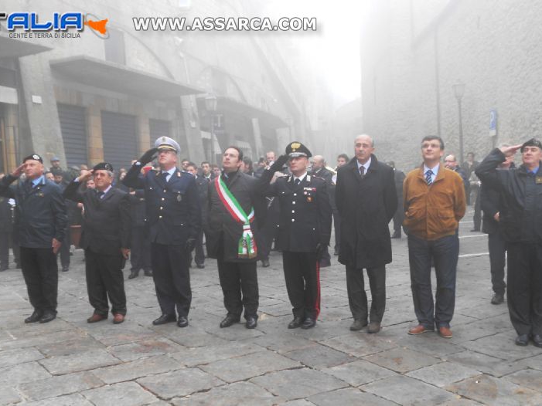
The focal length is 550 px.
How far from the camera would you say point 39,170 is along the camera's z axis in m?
5.97

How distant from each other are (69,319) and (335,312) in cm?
290

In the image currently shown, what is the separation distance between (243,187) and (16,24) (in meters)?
11.5

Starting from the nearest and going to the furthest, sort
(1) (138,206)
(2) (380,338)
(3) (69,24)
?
(2) (380,338) < (1) (138,206) < (3) (69,24)

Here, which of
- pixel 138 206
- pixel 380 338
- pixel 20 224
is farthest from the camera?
pixel 138 206

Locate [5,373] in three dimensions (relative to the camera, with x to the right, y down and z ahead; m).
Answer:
(-2.03, 1.30, 4.21)

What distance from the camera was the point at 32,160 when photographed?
5953 millimetres

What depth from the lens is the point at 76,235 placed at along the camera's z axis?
10745 millimetres

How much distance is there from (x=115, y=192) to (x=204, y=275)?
9.90 ft

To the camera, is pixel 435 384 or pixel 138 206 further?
pixel 138 206

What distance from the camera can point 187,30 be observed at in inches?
883

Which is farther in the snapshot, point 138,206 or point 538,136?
point 538,136

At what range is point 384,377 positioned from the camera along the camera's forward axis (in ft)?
12.9

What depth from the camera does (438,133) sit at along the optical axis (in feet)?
89.3

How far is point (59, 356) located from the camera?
4609 millimetres

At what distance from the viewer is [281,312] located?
19.9 ft

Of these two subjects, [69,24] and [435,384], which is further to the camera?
[69,24]

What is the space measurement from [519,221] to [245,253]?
2.51 meters

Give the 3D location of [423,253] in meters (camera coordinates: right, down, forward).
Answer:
(1.42, 0.47, 5.08)

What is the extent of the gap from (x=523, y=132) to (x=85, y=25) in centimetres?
1390

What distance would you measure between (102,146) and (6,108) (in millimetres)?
3486

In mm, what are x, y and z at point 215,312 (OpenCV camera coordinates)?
(-621, 1230, 6123)

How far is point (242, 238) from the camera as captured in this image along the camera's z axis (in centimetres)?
542
